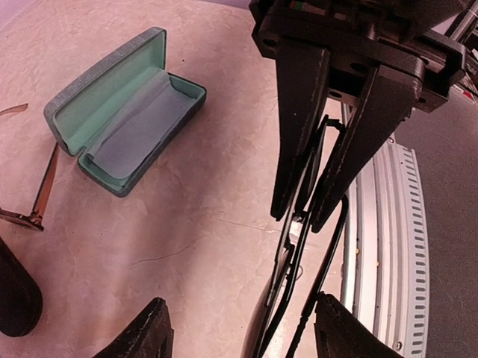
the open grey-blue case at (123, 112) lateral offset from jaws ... left by 0.122 m
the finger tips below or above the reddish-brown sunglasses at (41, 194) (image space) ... below
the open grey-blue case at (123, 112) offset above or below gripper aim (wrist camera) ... up by 0.040 m
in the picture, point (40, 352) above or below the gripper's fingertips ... below
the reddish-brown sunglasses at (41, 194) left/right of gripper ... left
